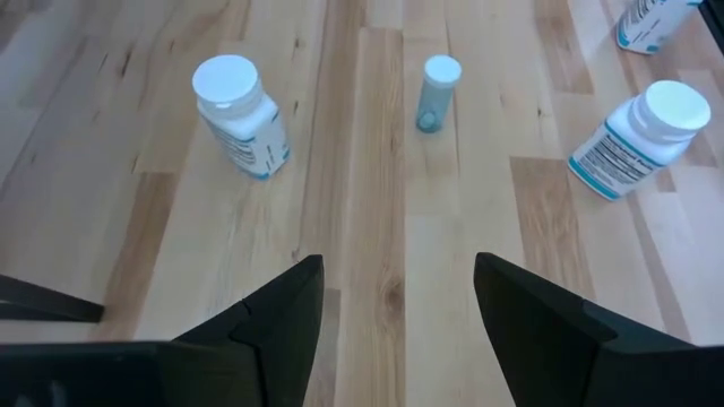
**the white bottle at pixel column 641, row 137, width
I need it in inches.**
1.9

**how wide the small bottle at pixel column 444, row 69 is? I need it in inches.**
0.9

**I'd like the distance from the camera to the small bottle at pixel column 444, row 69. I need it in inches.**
10.2

